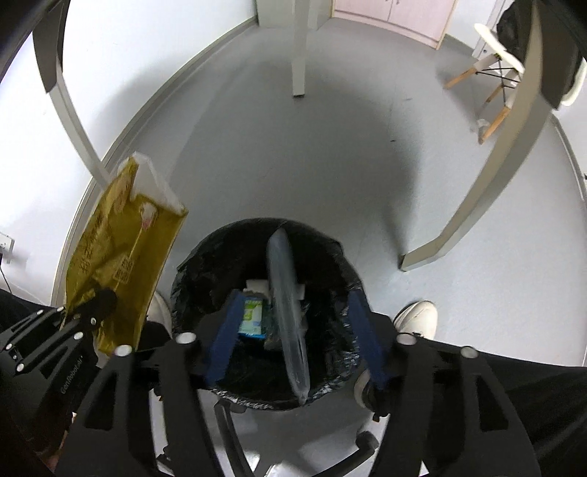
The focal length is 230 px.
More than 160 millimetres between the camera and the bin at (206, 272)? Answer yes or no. yes
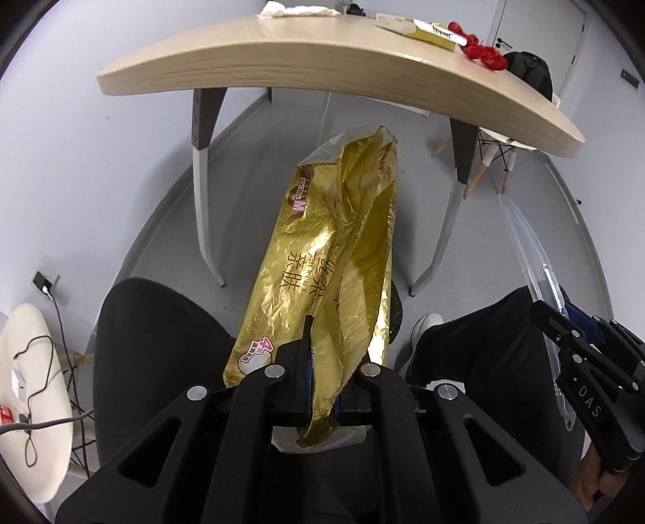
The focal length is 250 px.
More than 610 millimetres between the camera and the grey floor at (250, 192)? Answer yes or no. yes
